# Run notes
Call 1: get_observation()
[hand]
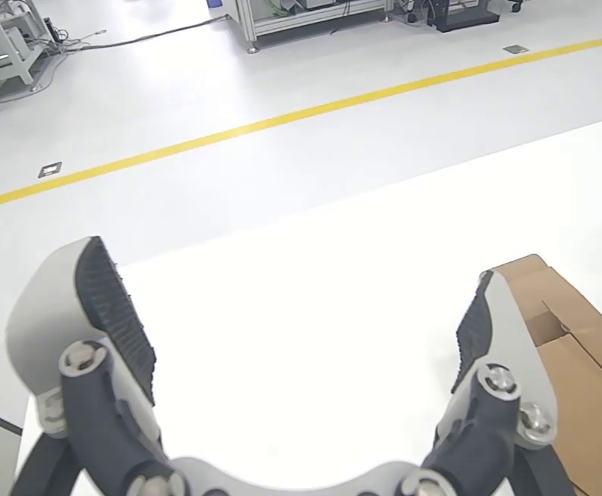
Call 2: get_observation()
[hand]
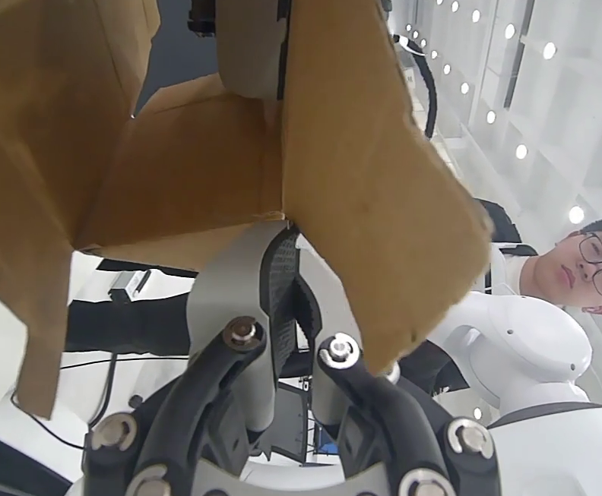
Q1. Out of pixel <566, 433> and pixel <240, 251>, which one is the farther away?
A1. Looks like pixel <566, 433>.

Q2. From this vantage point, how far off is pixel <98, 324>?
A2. I'd say 99.4cm.

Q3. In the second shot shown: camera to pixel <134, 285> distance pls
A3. It's roughly 150.9cm from the lens.

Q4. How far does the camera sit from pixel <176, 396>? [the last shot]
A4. Maybe 7.5cm.

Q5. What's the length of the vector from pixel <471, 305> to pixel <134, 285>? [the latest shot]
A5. Best guess: 140.8cm.

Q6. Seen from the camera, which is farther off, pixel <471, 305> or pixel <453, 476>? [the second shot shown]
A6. Looks like pixel <471, 305>.

